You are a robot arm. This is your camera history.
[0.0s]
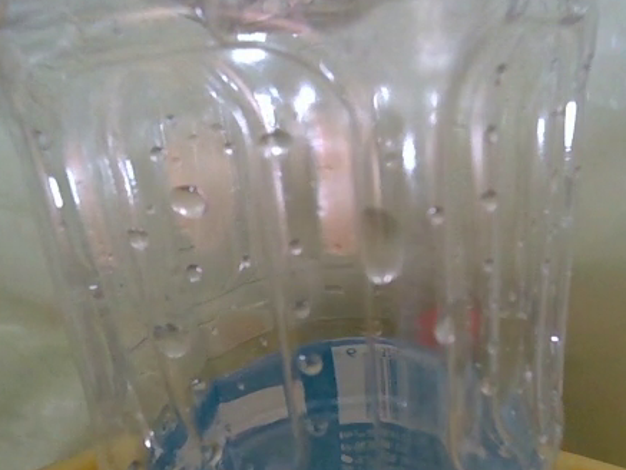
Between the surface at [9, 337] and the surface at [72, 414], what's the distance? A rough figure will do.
Around 4 centimetres.
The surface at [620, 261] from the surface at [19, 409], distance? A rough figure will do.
Close to 20 centimetres.
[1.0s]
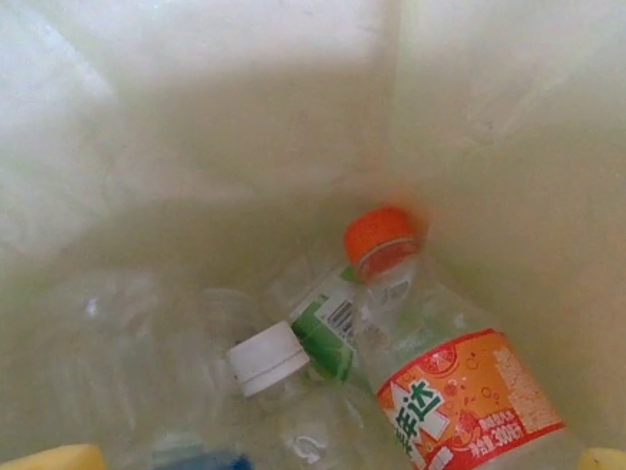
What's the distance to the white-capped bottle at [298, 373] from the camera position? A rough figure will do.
Looks like 23 centimetres.
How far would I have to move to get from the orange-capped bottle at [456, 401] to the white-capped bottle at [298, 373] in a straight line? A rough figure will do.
Estimated: 7 centimetres.
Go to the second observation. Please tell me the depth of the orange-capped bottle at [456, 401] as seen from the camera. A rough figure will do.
Approximately 19 centimetres.
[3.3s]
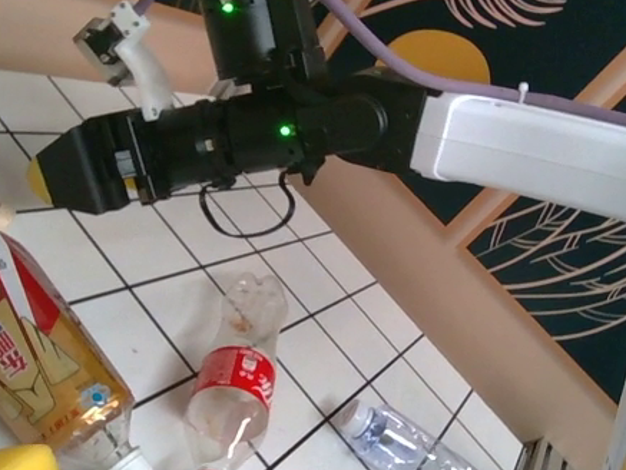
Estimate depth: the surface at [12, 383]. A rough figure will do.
Roughly 33 centimetres from the viewpoint.
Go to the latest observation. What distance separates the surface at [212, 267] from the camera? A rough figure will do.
The surface at [212, 267] sits about 60 centimetres away.
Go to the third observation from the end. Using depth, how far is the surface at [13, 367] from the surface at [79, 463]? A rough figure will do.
I get 12 centimetres.
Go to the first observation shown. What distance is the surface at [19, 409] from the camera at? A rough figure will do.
19 centimetres or so.
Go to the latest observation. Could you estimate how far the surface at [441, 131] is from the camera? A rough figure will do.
Somewhere near 35 centimetres.
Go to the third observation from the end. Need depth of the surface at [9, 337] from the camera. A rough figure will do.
Estimated at 18 centimetres.
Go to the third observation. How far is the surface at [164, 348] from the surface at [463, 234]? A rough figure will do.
Approximately 49 centimetres.
